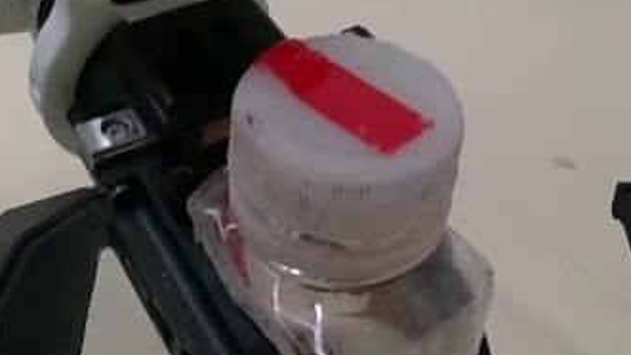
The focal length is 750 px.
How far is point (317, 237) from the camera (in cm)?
12.1
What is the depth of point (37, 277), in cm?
7.7
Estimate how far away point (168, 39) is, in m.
0.17
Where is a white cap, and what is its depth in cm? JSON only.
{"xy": [344, 201], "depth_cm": 11.6}
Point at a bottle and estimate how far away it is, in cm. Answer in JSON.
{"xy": [326, 235], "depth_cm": 12.0}
